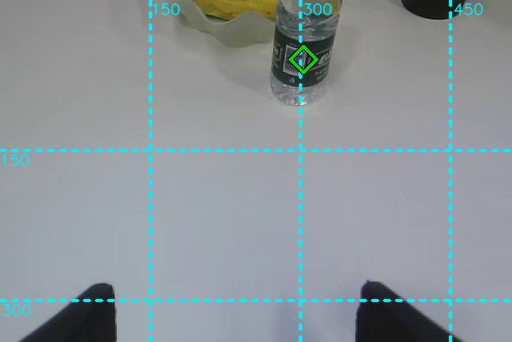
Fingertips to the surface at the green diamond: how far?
about 35.8 centimetres
